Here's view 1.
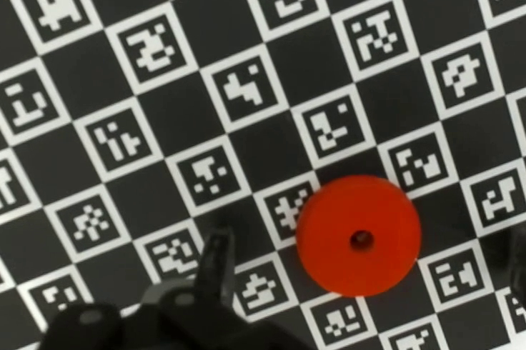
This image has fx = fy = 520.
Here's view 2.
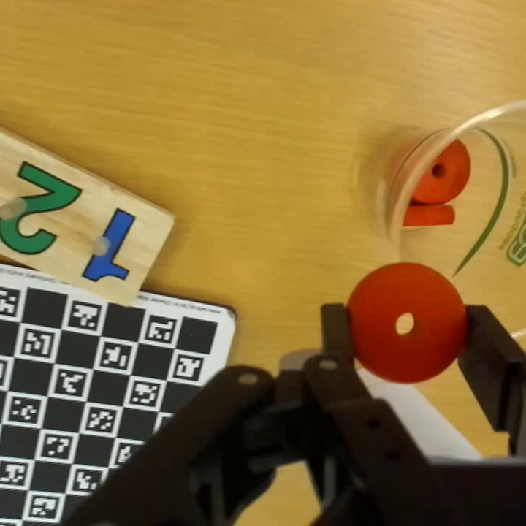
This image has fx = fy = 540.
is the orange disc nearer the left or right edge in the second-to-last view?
Right

